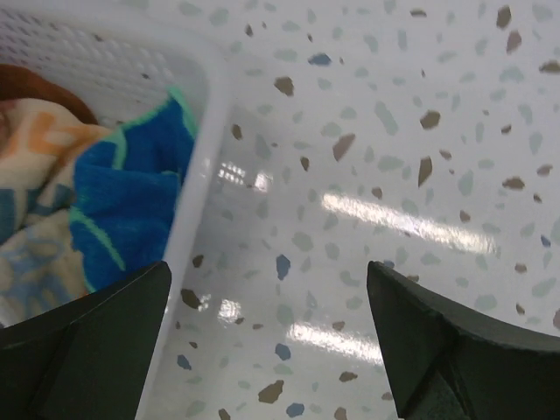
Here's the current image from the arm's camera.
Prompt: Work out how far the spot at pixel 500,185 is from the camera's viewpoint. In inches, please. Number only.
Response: 12

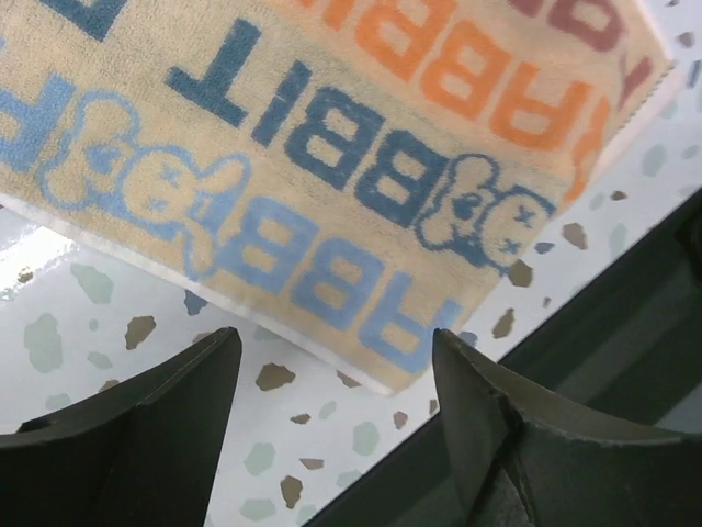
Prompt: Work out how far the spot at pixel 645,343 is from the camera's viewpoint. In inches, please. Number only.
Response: 11

